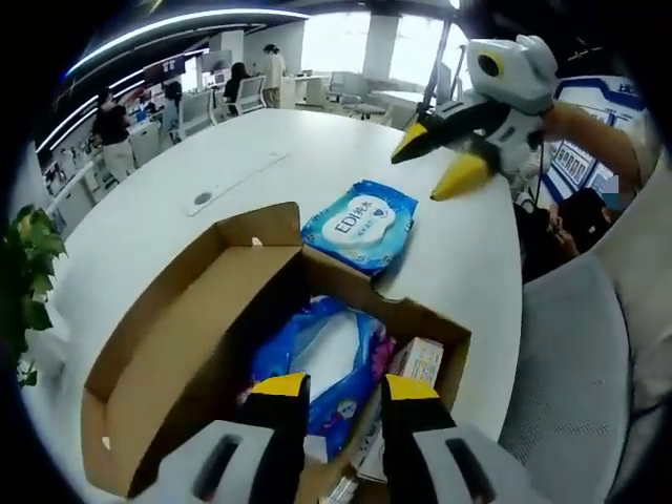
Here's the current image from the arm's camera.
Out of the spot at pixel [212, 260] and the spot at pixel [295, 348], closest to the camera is the spot at pixel [295, 348].
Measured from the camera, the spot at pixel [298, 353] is 6.3 inches away.
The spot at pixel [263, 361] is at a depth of 6.1 inches.
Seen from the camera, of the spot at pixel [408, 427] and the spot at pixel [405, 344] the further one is the spot at pixel [405, 344].
